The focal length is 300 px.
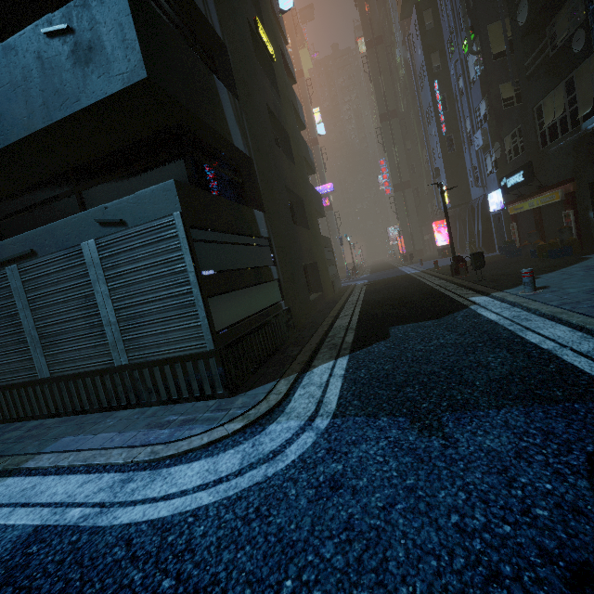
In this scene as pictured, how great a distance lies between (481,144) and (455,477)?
21.8m

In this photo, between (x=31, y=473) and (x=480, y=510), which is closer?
(x=480, y=510)

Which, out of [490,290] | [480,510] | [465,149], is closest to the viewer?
[480,510]

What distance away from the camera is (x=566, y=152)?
1161cm

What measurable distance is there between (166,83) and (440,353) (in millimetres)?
6197

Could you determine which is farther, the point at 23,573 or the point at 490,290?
the point at 490,290

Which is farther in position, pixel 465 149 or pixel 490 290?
pixel 465 149

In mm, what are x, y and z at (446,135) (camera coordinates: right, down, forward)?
(11387, -12304, 22562)

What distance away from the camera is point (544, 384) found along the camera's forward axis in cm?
318

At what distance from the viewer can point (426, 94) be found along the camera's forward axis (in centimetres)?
2352

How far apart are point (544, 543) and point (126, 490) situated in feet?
11.2

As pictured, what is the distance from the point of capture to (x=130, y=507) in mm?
2736

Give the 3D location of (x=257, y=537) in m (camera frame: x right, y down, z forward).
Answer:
(-0.28, 1.70, 2.10)

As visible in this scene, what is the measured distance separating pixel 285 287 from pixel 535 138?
45.3ft

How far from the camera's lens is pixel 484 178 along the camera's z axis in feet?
64.3

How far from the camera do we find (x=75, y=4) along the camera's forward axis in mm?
4512

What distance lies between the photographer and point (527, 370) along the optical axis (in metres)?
3.55

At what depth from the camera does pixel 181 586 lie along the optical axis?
1.87m

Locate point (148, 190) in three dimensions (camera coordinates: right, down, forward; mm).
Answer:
(-2330, -1662, 4645)

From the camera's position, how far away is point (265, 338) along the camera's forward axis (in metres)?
6.47

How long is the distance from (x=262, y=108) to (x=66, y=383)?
9.84 m

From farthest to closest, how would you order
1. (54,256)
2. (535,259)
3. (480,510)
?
1. (535,259)
2. (54,256)
3. (480,510)

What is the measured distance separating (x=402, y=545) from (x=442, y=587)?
292 millimetres
